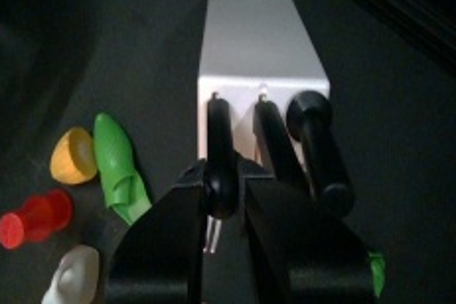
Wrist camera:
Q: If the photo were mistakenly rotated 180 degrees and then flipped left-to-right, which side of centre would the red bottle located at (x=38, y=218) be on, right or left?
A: Left.
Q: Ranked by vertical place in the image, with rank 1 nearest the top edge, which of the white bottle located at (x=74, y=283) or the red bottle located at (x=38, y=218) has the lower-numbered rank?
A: The red bottle.
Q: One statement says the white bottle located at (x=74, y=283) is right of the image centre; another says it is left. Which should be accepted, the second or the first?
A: The second.
